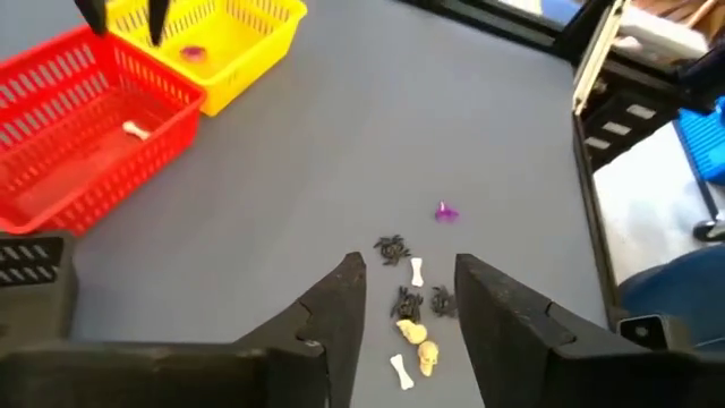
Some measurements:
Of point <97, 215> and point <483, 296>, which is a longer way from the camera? Point <97, 215>, I'd say.
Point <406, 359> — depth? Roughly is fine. 29 cm from the camera.
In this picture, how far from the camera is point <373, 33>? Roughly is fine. 46 cm.
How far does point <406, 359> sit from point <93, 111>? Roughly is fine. ~33 cm
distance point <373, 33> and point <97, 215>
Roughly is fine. Around 36 cm.
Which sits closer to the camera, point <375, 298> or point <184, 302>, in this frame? The nearer one is point <184, 302>.
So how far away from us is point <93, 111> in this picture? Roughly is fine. It's about 31 cm away.
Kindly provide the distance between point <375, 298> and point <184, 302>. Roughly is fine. Around 14 cm, point to point.
